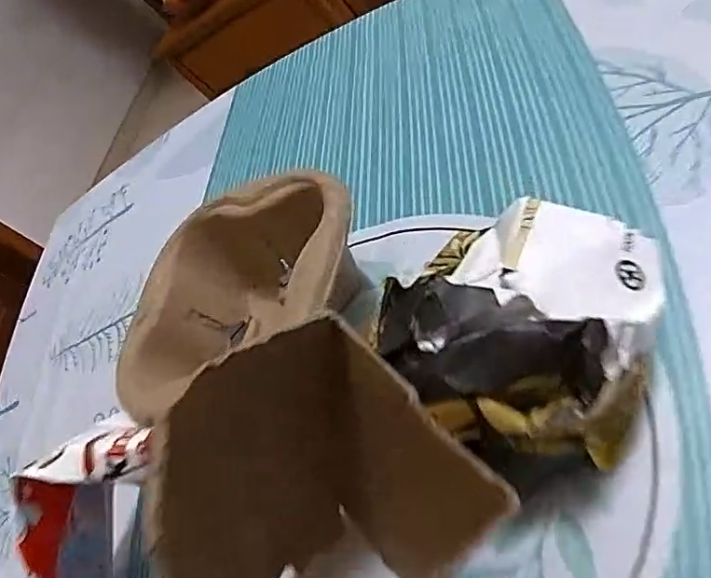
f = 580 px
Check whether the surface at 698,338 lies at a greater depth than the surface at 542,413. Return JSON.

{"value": true}

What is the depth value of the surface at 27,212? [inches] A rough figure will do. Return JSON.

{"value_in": 81}

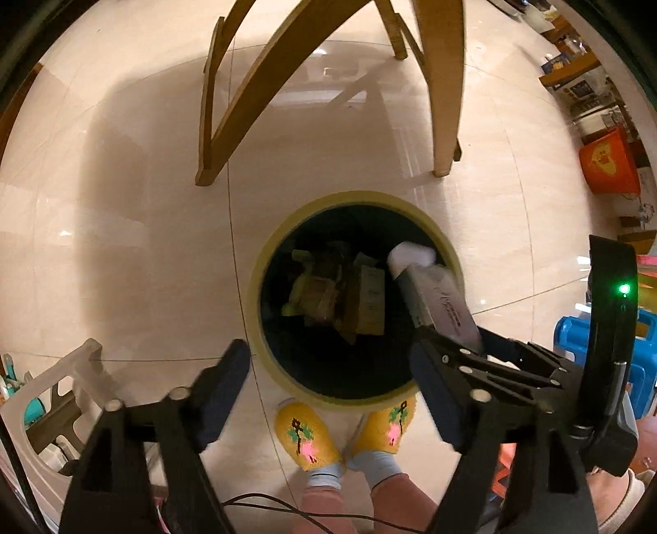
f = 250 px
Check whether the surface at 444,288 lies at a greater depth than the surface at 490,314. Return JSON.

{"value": false}

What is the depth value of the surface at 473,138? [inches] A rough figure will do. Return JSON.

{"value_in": 20}

